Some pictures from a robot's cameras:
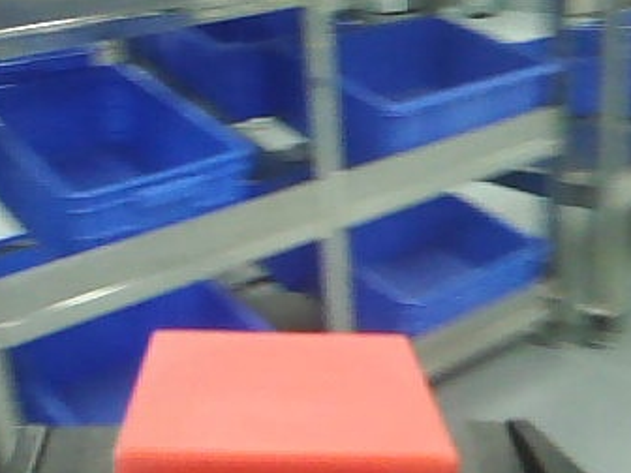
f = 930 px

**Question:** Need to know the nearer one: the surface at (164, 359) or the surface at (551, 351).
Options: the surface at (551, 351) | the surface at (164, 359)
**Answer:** the surface at (164, 359)

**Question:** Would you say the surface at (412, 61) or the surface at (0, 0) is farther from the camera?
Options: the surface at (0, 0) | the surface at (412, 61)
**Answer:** the surface at (412, 61)

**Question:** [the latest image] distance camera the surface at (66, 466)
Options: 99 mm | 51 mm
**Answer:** 99 mm

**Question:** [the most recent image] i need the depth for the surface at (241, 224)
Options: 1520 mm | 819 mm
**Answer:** 1520 mm

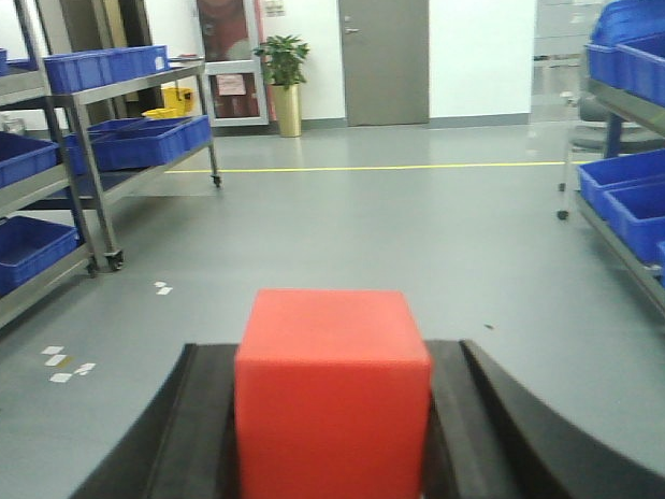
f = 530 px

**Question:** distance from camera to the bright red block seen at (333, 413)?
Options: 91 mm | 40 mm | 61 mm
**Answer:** 91 mm

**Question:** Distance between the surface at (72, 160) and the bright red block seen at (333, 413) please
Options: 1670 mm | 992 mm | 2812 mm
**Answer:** 2812 mm

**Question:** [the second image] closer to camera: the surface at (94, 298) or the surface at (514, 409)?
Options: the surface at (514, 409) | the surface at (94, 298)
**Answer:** the surface at (514, 409)

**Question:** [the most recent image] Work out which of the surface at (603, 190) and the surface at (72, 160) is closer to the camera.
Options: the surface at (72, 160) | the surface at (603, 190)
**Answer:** the surface at (603, 190)

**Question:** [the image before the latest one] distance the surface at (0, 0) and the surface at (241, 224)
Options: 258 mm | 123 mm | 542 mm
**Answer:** 542 mm

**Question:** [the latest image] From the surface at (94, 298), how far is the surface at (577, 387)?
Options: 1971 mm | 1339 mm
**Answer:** 1971 mm

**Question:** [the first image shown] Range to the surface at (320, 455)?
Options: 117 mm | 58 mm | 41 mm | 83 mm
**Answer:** 83 mm

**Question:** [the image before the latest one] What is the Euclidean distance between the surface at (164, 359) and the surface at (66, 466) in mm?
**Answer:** 15 mm

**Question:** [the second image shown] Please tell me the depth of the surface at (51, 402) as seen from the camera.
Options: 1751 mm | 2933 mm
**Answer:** 1751 mm

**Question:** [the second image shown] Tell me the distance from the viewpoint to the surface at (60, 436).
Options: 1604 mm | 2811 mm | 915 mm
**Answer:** 1604 mm

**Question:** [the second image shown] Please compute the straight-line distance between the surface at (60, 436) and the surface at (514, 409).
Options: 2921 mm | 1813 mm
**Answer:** 1813 mm

